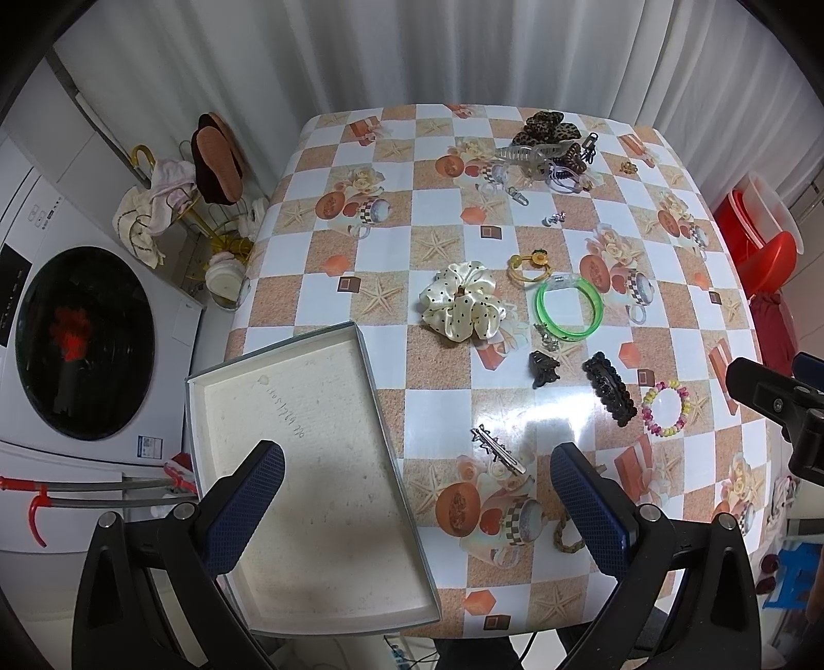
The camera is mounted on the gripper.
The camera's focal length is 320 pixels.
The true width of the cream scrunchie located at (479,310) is seventy-two millimetres.
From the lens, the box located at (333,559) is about two hundred fifty-three millimetres away.
